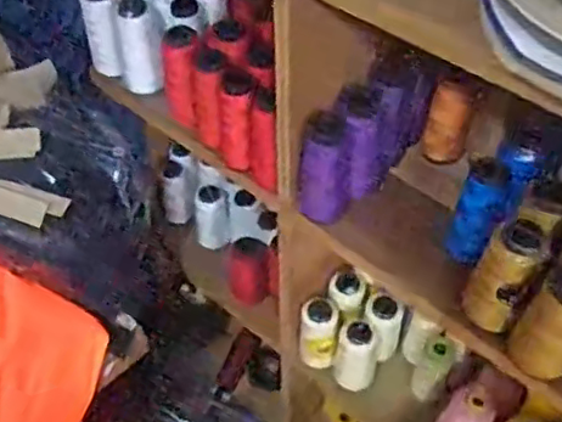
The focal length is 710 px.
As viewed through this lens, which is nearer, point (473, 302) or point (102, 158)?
point (473, 302)

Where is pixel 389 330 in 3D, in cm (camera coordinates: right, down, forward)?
(13.3, 14.7, 89.0)

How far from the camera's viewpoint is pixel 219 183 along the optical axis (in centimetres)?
106.4

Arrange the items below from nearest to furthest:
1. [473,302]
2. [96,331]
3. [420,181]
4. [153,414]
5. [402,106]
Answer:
[473,302]
[402,106]
[420,181]
[96,331]
[153,414]

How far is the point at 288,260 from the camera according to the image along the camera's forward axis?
0.80 m

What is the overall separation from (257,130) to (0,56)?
0.35 meters

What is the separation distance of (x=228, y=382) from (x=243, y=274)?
38.8 cm

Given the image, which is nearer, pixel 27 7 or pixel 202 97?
pixel 202 97

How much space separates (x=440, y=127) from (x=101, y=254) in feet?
1.51

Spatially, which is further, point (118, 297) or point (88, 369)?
point (118, 297)

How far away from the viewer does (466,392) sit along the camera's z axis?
2.780 ft

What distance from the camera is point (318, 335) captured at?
0.89 m

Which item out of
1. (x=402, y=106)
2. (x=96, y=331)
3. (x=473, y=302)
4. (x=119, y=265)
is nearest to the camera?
(x=473, y=302)

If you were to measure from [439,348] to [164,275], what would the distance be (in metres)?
0.40

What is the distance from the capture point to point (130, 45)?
781 mm

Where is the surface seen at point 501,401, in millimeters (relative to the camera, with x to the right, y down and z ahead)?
(246, 214, 820)

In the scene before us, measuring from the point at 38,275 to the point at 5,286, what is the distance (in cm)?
6.6

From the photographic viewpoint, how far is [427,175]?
2.446 ft

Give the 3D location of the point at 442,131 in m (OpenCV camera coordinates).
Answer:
(0.164, -0.081, 0.735)

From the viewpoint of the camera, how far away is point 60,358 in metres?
0.81

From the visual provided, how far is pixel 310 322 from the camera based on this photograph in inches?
35.42

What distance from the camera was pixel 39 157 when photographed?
0.84 metres

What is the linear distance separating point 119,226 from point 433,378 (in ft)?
1.44
